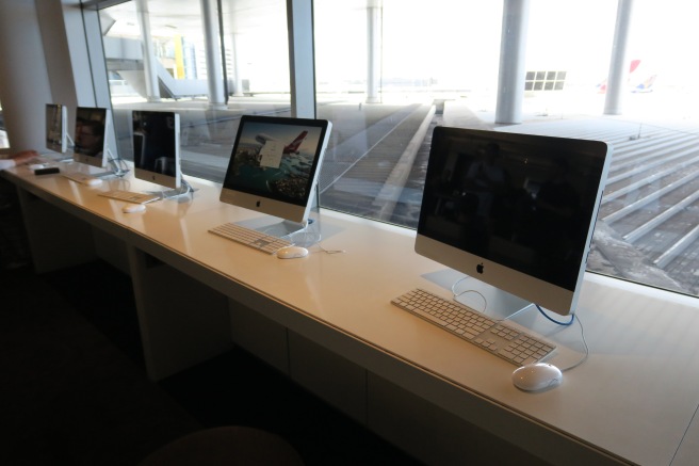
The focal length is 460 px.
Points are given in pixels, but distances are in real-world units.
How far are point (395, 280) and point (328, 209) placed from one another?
3.52 ft

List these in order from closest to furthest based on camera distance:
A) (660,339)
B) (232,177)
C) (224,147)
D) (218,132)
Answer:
1. (660,339)
2. (232,177)
3. (224,147)
4. (218,132)

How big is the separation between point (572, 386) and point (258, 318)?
1635 millimetres

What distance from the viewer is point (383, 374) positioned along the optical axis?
107cm

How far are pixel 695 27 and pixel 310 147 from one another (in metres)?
1.30

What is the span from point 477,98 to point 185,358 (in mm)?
1881

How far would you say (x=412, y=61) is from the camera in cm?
250

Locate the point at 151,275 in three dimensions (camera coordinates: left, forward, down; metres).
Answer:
(0.91, 2.12, 0.20)

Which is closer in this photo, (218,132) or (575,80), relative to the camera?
(575,80)

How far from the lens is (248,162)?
199 centimetres

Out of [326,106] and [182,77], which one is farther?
[182,77]

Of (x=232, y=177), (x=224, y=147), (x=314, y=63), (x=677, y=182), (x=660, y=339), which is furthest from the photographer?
(x=224, y=147)

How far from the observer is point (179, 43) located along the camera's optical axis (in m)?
4.38

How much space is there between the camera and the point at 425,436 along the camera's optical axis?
5.57ft

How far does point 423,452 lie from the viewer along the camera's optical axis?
1.72m

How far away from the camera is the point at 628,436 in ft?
2.57

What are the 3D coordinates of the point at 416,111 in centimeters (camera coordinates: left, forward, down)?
(-41, 284, -75)

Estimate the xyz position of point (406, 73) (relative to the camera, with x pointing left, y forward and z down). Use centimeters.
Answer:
(-32, 259, -90)

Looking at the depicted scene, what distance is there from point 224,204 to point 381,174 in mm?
1331

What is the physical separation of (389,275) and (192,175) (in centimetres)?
220

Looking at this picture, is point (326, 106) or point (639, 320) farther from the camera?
point (326, 106)

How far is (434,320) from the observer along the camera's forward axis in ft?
3.85

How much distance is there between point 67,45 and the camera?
4.05 metres
